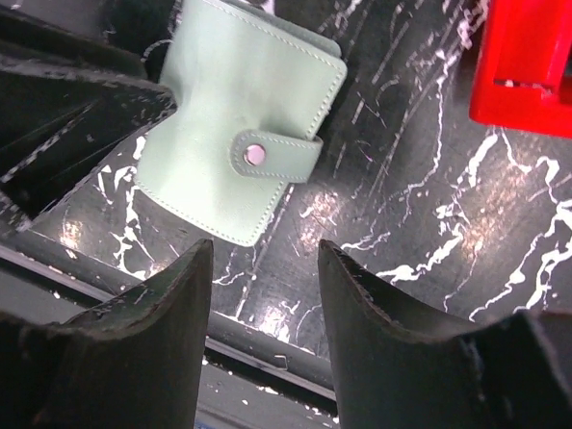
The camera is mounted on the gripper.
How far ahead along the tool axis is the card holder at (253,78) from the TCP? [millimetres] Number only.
73

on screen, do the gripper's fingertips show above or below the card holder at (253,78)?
below

